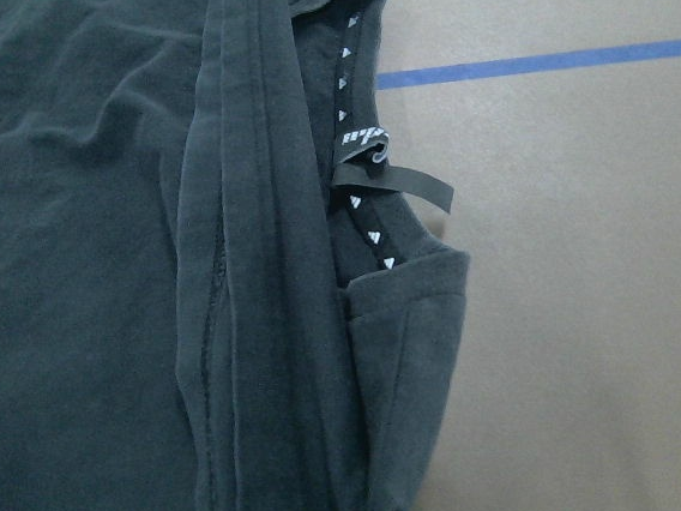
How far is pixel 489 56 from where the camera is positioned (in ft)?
0.930

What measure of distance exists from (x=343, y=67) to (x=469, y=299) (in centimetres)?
13.1

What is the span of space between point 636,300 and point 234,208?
0.548 feet

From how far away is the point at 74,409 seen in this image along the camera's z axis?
8.79 inches

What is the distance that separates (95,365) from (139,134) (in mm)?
112

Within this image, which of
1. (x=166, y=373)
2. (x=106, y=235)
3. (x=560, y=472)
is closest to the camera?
(x=560, y=472)

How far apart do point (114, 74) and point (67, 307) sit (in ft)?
0.424

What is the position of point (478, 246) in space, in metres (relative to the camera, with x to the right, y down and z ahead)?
(0.060, -0.004, 0.243)

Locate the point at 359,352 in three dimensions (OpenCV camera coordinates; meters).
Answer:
(0.006, 0.032, 0.186)

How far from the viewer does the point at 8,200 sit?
0.266 metres

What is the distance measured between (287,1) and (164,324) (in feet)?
0.561

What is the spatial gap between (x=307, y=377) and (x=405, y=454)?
4.0 centimetres

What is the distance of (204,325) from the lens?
21.7 cm

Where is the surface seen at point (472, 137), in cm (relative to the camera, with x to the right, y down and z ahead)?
(6.3, -5.6, 26.6)

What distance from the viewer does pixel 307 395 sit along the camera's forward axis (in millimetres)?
182

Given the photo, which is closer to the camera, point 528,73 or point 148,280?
point 148,280

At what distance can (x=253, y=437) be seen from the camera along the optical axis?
0.178 metres

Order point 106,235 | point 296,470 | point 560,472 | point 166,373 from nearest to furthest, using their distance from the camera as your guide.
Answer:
1. point 296,470
2. point 560,472
3. point 166,373
4. point 106,235

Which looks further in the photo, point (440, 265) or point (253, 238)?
point (253, 238)

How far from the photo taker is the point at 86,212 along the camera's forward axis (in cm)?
26.0

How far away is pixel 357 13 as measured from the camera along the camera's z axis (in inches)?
11.40

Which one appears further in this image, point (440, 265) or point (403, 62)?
point (403, 62)

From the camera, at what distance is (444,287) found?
0.183 m
